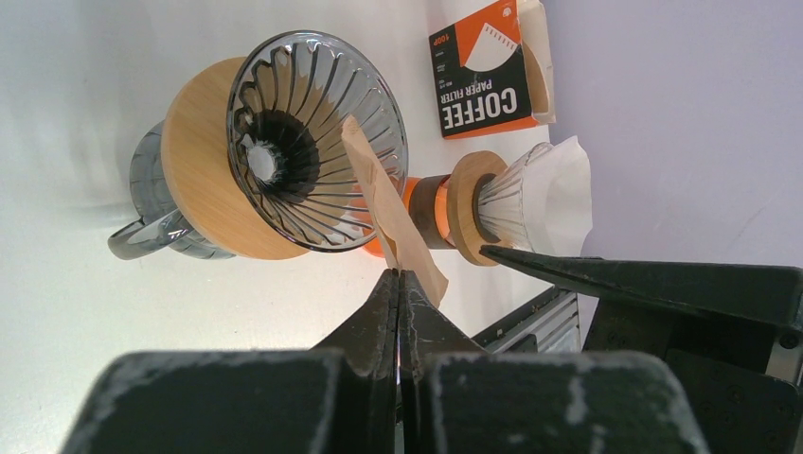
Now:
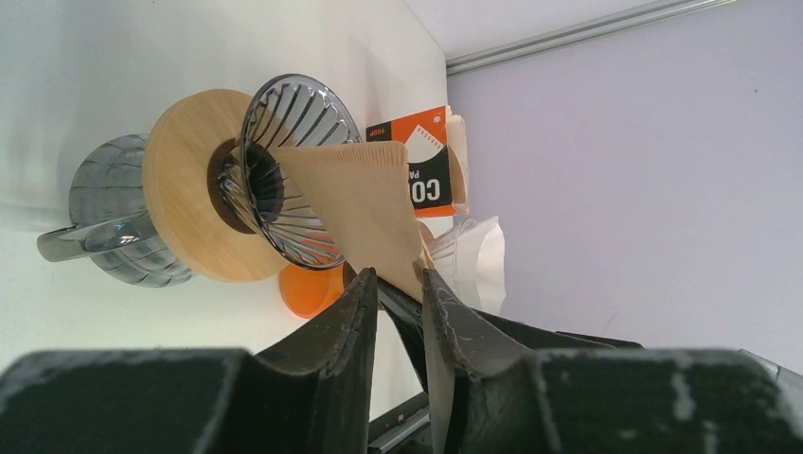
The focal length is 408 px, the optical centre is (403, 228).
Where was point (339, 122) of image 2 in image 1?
[356, 71]
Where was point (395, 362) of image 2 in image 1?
[487, 285]
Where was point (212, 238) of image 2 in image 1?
[247, 224]
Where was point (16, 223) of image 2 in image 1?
[97, 222]
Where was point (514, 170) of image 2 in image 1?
[623, 47]
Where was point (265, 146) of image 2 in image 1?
[285, 109]
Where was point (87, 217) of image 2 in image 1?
[149, 208]
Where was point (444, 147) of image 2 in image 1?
[518, 46]
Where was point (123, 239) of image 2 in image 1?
[172, 235]
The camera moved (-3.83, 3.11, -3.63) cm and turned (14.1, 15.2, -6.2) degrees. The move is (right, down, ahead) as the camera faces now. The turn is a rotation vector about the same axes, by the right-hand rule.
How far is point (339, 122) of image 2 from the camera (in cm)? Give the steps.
Same point in image 1: (356, 71)
Lens distortion: small
Corrected for the turn = (356, 71) rotated by (-14.1, -15.2, 6.2) degrees = (259, 163)
Disparity in x = 259 - 339 = -80 px
Pixels from centre = 259 - 403 = -144 px
Depth = (focal length · move right - pixels from centre · move ahead) / disparity = (408 · (-3.83) - (-144) · (-3.63)) / (-80) = (-1562.64 - 522.72) / (-80) = -2085.36 / (-80) = 26.1 cm
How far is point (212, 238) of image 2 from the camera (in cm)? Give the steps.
Same point in image 1: (247, 224)
Lens distortion: small
Corrected for the turn = (247, 224) rotated by (-14.1, -15.2, 6.2) degrees = (94, 307)
Disparity in x = 94 - 212 = -118 px
Pixels from centre = 94 - 403 = -309 px
Depth = (focal length · move right - pixels from centre · move ahead) / disparity = (408 · (-3.83) - (-309) · (-3.63)) / (-118) = (-1562.64 - 1121.67) / (-118) = -2684.31 / (-118) = 22.7 cm
